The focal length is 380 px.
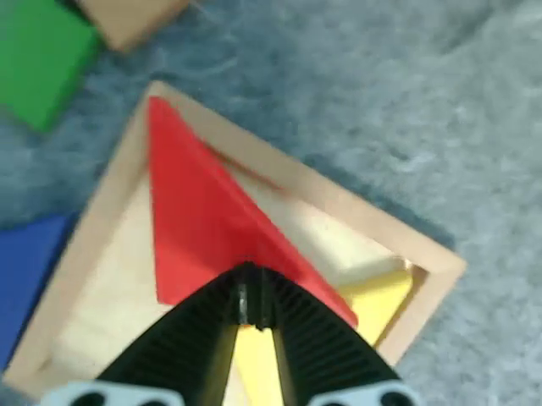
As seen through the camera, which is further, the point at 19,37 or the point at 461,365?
the point at 461,365

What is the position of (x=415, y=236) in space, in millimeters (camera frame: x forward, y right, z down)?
(129, 45, 11)

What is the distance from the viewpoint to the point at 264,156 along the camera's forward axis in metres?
0.12

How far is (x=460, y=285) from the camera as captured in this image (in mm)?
142

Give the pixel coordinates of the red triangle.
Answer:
(204, 229)

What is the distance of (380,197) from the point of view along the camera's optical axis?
0.14 metres

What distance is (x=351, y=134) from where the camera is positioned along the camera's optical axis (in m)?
0.13

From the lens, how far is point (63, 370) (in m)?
0.14

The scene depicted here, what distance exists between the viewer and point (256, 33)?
123 mm

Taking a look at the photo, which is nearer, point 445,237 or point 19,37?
point 19,37

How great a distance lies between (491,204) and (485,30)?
0.06 m

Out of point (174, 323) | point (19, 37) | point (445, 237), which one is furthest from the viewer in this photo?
point (445, 237)

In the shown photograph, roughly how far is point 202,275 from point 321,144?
0.195 feet

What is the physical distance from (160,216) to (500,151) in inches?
4.63

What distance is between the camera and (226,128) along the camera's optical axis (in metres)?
0.12

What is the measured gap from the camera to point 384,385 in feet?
0.26

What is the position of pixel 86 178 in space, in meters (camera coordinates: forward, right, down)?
(0.131, -0.066, -0.009)

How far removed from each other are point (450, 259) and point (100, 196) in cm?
11.8
